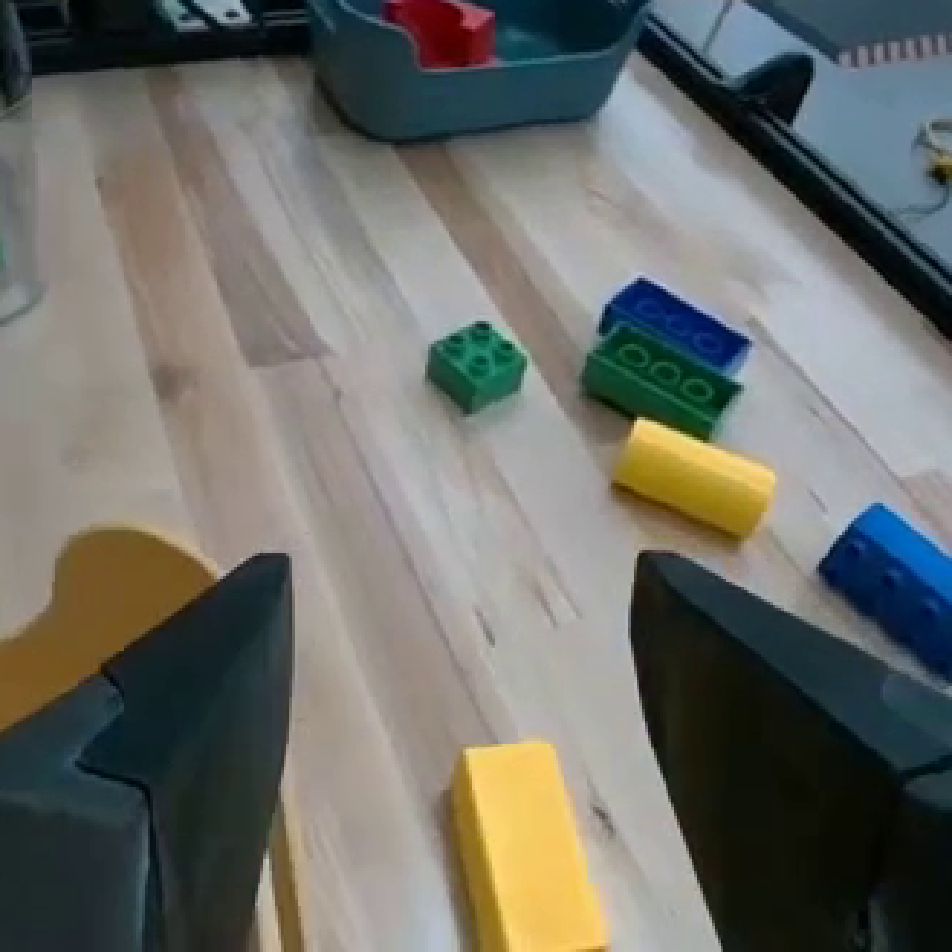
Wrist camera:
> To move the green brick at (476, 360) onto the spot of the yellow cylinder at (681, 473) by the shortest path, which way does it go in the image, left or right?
right
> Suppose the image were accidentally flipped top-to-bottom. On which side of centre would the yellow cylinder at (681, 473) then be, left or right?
right
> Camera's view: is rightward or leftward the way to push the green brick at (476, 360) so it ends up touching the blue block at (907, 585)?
rightward
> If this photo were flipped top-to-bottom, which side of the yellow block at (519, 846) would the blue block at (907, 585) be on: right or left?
right
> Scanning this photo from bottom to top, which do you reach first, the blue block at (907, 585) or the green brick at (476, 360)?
the blue block
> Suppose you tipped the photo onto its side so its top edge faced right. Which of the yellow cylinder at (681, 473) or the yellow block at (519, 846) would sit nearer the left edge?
the yellow block
